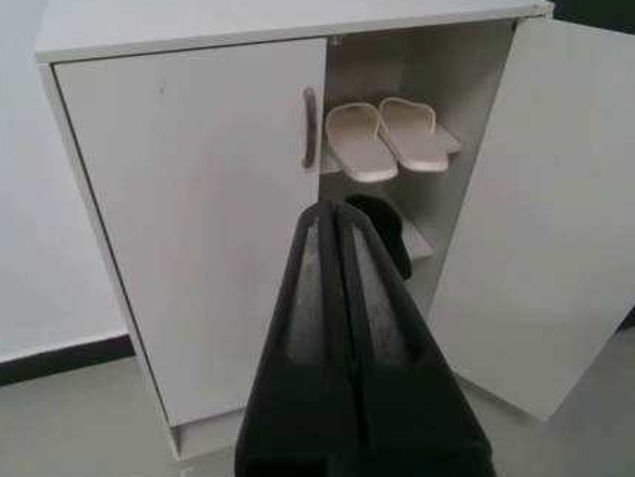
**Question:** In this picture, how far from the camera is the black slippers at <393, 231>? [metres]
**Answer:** 0.939 metres

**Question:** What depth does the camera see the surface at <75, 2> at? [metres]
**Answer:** 0.530 metres

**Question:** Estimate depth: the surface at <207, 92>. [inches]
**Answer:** 19.8 inches

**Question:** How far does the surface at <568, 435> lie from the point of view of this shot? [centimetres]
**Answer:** 115.1 centimetres

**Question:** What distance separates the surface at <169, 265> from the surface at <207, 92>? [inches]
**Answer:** 9.7 inches

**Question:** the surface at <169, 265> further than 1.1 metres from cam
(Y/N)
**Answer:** N

